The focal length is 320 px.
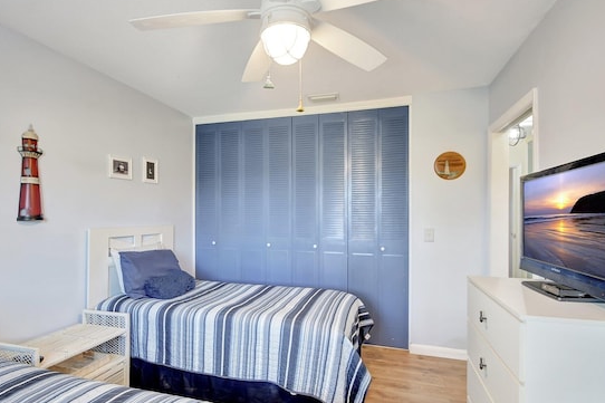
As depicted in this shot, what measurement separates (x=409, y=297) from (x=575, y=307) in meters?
2.04

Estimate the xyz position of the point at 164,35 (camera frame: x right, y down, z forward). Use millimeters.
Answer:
(-857, -1032, 1962)

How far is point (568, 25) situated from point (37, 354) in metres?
3.11

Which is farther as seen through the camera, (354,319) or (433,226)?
(433,226)

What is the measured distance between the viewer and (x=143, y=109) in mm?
3006

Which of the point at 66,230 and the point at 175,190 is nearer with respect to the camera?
the point at 66,230

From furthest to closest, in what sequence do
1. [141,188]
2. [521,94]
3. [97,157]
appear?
1. [141,188]
2. [97,157]
3. [521,94]

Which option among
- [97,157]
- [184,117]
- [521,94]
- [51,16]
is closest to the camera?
[51,16]

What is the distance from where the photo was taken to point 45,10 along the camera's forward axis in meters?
1.73

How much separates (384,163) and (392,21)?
1.55 meters

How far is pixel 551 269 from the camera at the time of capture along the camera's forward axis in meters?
1.44

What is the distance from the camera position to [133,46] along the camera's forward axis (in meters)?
2.11

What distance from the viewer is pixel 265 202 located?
356cm

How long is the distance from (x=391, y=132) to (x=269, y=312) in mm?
2065

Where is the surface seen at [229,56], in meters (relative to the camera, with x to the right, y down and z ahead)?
(-0.52, -1.02, 2.24)

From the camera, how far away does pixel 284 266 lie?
3.50m

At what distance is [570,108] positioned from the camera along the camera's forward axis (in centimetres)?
153

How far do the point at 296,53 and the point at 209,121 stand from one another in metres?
2.62

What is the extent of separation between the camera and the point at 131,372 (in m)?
2.34

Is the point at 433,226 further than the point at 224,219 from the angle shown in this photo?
No

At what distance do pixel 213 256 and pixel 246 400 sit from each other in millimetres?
1878

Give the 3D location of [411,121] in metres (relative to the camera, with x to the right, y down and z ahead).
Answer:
(1.04, -0.78, 3.11)

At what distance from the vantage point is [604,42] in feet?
4.20
